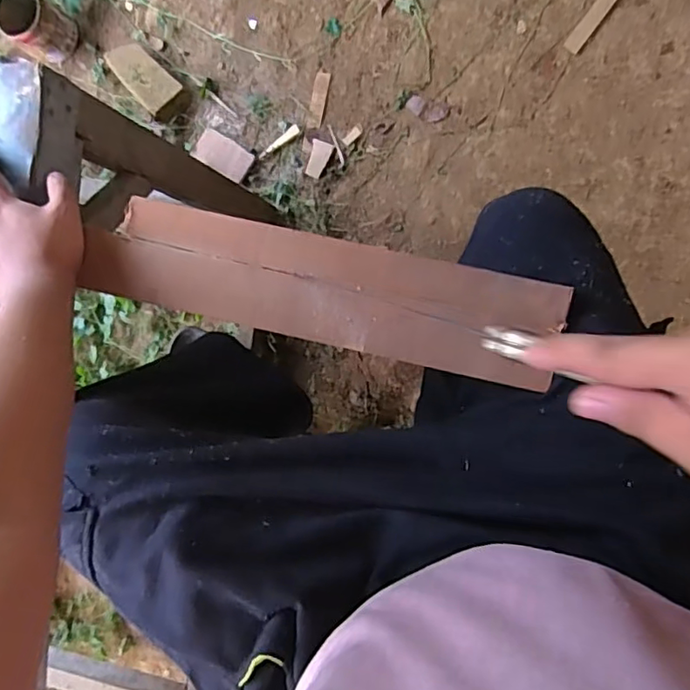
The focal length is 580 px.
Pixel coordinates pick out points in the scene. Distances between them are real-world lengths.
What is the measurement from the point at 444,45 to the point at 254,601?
927mm

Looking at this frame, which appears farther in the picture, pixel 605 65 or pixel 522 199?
pixel 605 65

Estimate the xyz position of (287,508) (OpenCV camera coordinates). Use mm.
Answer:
(-52, 148, 520)

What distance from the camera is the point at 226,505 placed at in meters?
0.514

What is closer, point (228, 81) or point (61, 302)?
point (61, 302)

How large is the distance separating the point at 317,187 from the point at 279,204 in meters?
0.079

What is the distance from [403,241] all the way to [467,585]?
761mm

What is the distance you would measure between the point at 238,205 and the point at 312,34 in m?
0.367

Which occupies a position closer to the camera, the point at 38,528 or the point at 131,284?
the point at 38,528

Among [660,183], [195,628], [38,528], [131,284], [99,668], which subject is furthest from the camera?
[99,668]

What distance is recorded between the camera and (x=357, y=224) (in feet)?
3.513

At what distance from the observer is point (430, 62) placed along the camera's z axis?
100.7 cm

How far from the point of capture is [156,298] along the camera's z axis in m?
0.541

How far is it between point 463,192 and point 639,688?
85.9 centimetres

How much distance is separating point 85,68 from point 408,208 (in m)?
0.716

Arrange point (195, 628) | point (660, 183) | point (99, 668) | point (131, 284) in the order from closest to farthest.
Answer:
point (195, 628)
point (131, 284)
point (660, 183)
point (99, 668)

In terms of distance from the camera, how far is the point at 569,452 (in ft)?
1.599

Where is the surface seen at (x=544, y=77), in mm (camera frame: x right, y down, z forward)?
(329, -441, 956)

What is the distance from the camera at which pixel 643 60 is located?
92.2 centimetres

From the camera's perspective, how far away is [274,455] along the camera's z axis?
1.738ft

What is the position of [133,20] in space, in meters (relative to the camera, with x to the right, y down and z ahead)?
(-0.415, -0.635, 1.150)

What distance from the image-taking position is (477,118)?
3.243 feet

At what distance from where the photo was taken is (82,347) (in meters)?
1.166
